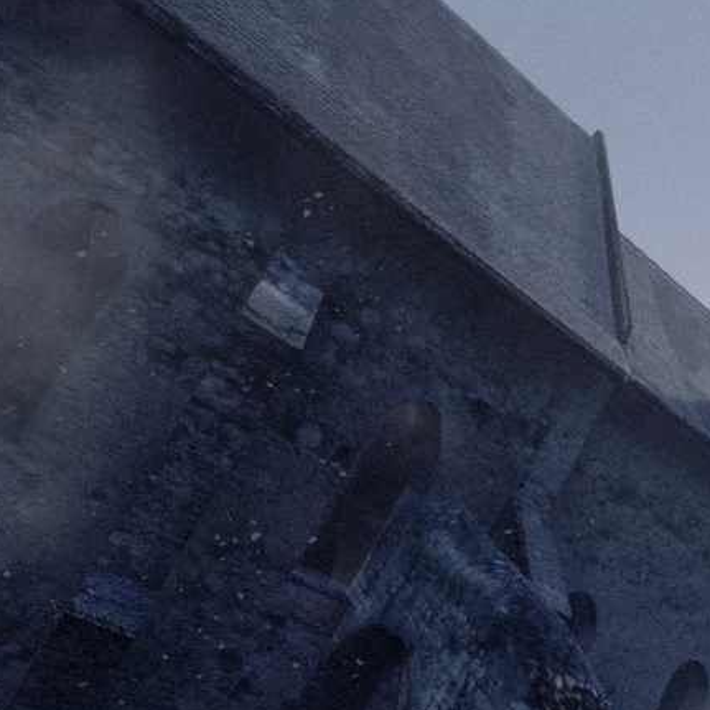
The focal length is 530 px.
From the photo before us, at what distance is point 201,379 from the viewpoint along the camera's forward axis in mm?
5489

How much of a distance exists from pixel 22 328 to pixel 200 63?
3.42 metres

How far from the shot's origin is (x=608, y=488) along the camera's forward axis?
26.0 feet

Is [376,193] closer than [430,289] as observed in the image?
Yes

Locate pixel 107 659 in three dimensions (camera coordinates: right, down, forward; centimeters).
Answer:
(-208, 259, 443)

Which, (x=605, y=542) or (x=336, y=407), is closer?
(x=336, y=407)

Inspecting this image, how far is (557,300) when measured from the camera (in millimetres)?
7285

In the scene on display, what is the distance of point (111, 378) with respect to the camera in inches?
227

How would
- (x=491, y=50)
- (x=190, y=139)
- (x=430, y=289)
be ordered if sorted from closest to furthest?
(x=190, y=139)
(x=430, y=289)
(x=491, y=50)

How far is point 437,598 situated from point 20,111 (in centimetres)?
626

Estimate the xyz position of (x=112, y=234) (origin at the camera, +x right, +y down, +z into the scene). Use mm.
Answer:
(-2681, -1319, 6166)

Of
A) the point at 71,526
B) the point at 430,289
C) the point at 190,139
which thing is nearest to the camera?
the point at 71,526

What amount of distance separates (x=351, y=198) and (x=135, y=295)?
107 inches

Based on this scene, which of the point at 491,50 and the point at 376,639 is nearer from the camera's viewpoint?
the point at 376,639

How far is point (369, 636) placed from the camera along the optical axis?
5870 mm

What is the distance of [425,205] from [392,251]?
692 mm

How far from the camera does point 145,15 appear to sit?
556cm

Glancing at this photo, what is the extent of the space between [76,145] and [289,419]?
11.8 ft

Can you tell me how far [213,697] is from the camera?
5.96 metres

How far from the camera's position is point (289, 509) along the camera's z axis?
624 cm

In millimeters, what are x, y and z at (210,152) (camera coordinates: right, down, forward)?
(-1579, -2217, 6100)

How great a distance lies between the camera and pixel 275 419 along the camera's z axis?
6.22 meters

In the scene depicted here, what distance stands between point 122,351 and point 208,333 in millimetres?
896
